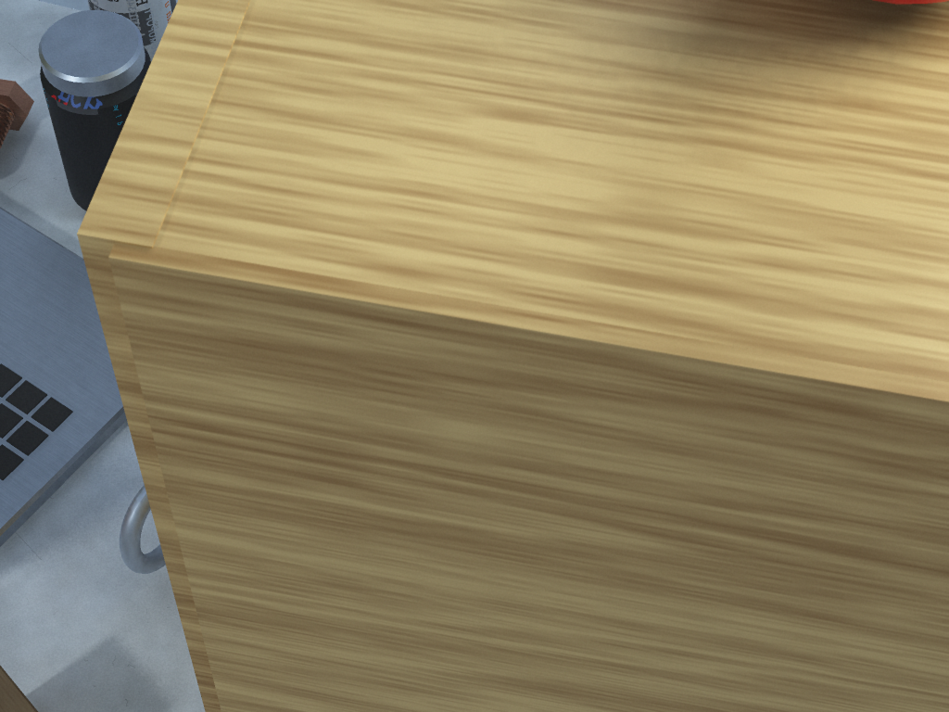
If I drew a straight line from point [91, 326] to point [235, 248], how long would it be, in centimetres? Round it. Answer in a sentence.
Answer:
They're about 66 centimeters apart.
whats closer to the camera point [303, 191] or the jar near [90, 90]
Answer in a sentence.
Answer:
Point [303, 191] sits closer.
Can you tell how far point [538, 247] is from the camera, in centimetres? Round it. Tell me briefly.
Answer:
Roughly 29 centimeters from the viewpoint.
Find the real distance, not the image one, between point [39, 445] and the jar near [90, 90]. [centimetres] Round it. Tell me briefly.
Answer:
About 20 centimeters.
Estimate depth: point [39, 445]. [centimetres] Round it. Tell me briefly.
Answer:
88 centimeters from the camera.
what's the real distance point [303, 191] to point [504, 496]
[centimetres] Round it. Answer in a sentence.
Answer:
My estimate is 7 centimeters.
